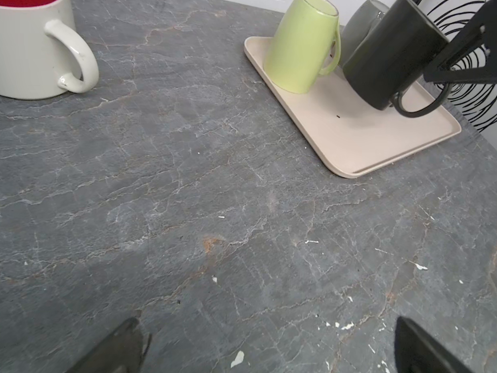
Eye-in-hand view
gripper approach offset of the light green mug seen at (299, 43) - 32.8 cm
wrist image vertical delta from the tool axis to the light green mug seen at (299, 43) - up by 7.1 cm
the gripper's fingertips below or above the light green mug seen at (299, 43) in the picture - below
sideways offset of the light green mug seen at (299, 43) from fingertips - right by 4.0 cm
